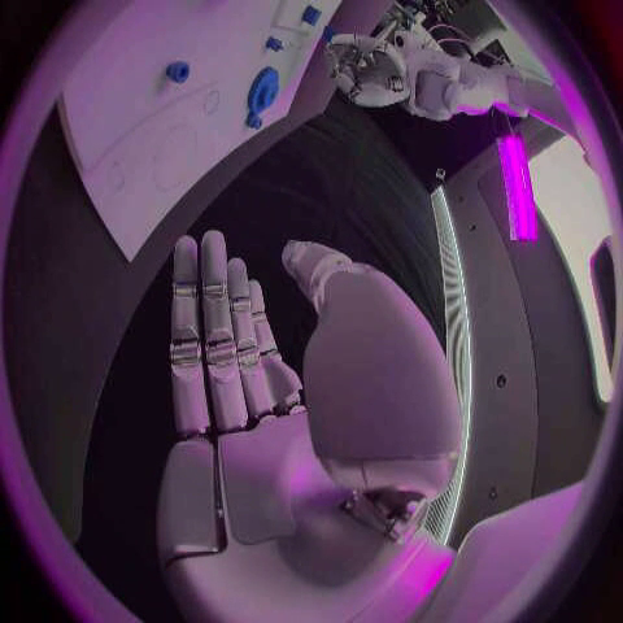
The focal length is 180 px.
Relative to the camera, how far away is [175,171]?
5.57 inches

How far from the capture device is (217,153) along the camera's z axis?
197mm

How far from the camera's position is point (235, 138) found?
21.3cm

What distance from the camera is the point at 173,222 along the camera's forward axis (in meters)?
0.204

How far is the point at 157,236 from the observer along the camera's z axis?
0.181m

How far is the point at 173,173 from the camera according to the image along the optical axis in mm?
139

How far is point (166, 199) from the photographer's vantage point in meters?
0.152
